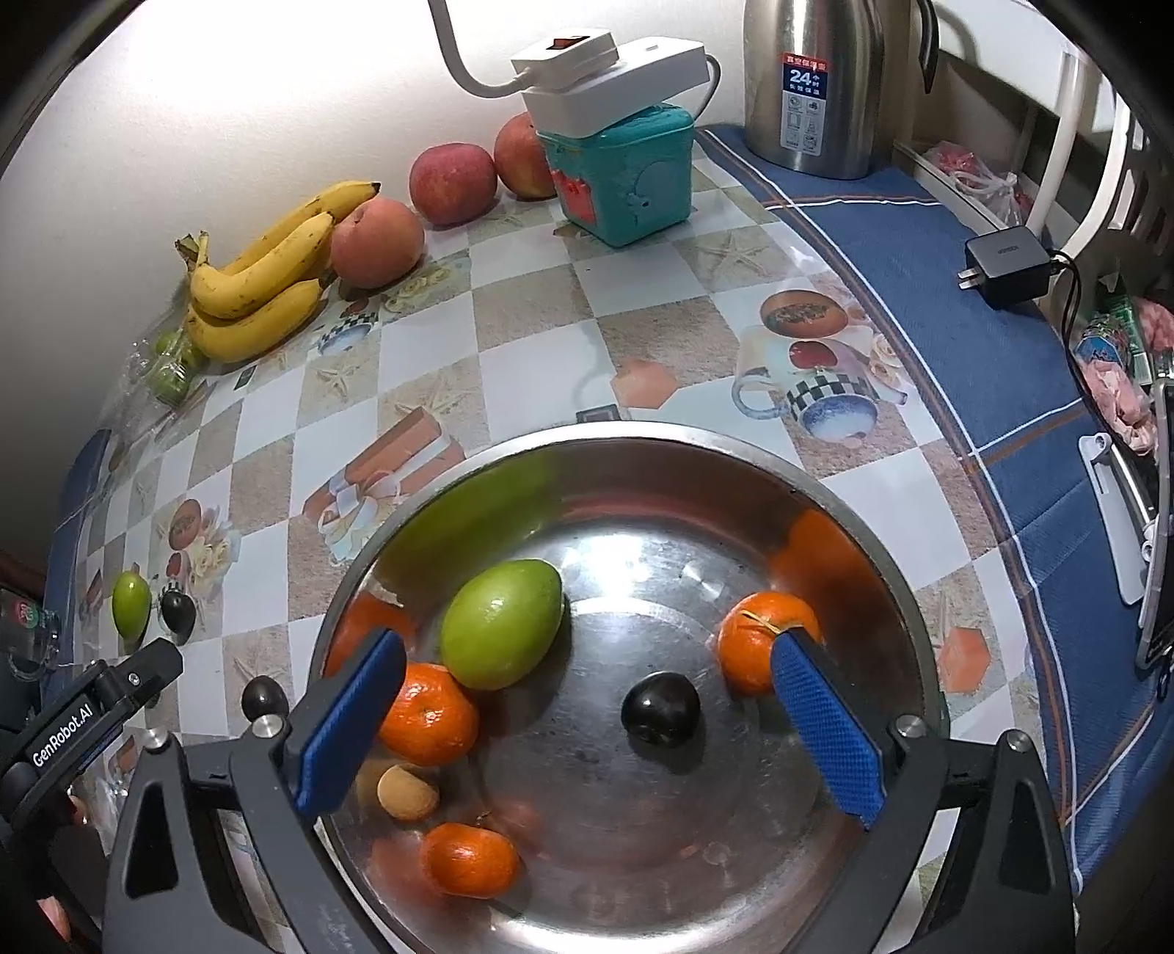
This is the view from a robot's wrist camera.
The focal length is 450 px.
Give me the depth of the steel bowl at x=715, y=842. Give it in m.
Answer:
0.131 meters.
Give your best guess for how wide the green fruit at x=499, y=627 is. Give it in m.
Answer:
0.038 meters.
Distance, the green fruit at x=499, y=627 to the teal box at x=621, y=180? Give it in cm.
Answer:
24.6 centimeters.
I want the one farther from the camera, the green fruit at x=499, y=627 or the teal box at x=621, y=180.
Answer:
The teal box.
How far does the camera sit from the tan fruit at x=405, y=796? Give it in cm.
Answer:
13.8 centimeters.
